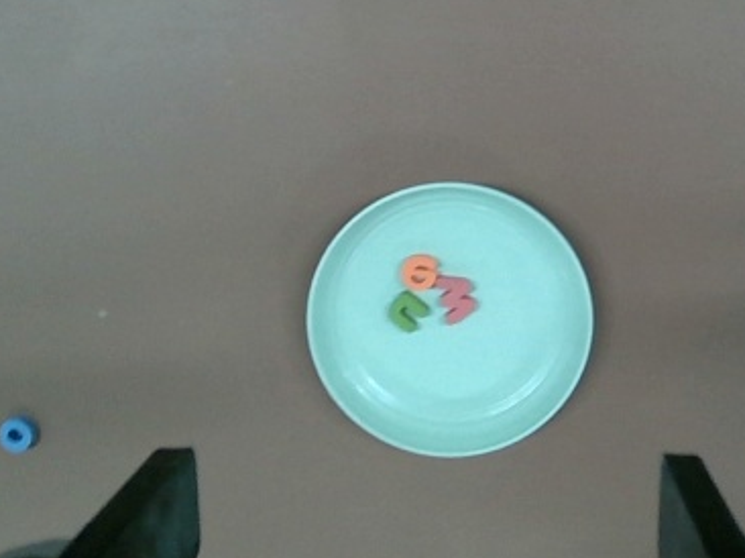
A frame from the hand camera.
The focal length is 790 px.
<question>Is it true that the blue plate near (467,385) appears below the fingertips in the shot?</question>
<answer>no</answer>
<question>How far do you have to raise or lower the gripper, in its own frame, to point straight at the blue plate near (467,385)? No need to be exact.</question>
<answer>down 5 inches</answer>
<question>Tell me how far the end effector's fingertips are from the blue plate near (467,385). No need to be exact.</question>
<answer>17 inches</answer>
